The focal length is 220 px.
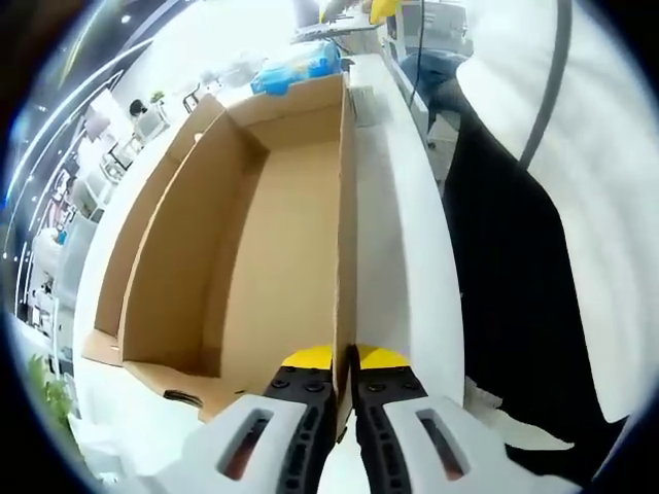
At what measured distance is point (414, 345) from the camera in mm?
143

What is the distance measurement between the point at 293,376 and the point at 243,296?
0.130 metres

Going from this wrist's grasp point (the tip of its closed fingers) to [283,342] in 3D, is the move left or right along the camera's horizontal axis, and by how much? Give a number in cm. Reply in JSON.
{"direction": "left", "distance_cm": 4.3}

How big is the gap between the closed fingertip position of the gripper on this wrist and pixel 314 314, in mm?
45

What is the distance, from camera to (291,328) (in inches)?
6.41

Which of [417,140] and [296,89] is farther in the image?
[417,140]

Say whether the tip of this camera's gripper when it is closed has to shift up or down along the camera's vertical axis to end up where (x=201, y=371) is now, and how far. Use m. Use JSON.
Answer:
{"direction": "down", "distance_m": 0.060}

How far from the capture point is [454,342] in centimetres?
13.7

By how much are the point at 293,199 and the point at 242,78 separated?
2316 millimetres

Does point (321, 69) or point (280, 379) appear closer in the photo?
point (280, 379)

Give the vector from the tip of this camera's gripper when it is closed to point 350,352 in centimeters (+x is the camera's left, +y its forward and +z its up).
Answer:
(-0.7, -2.5, 0.1)

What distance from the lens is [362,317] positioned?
160 millimetres

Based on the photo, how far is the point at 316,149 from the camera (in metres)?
0.252

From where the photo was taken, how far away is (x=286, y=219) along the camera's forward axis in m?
0.210

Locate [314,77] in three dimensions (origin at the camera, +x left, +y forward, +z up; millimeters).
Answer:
(30, 186, 195)

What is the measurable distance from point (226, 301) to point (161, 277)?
2.69 inches

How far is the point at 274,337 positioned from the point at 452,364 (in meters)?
0.140

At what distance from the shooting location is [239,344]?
0.530 ft

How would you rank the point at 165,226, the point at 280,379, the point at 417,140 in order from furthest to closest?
the point at 417,140 > the point at 165,226 > the point at 280,379

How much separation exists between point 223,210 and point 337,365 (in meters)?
0.214

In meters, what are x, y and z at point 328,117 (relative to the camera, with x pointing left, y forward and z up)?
(0.015, 0.226, 0.159)

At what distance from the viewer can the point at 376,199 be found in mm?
207

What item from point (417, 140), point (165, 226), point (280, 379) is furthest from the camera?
point (417, 140)

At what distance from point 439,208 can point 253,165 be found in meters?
0.239

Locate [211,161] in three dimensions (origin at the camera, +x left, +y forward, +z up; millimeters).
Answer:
(141, 193, 98)

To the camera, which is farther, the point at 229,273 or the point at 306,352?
the point at 229,273

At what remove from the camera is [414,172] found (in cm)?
21.4
